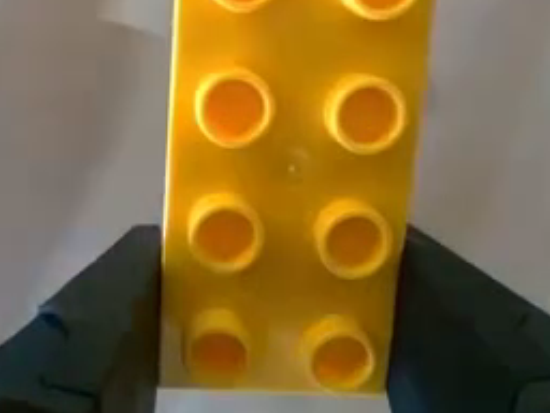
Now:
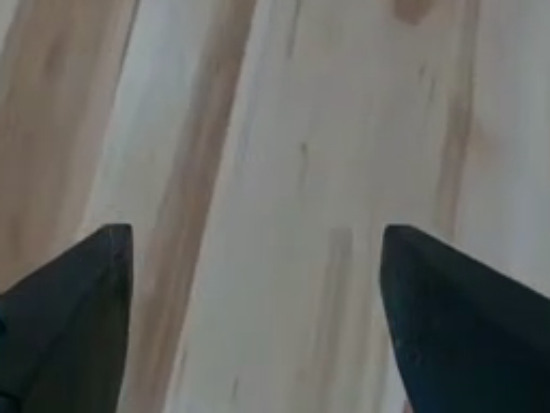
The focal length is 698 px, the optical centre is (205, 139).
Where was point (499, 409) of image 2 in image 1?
on the gripper
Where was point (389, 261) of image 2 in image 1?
on the gripper
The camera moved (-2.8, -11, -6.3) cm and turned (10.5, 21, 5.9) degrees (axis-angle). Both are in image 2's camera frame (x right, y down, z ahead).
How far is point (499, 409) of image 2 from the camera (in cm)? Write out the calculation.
Same point in image 1: it moves with the camera, so can't triangulate
Depth by eye ≈ 7.4 cm
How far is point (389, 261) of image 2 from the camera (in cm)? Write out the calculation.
Same point in image 1: it moves with the camera, so can't triangulate
Depth by eye ≈ 10.3 cm
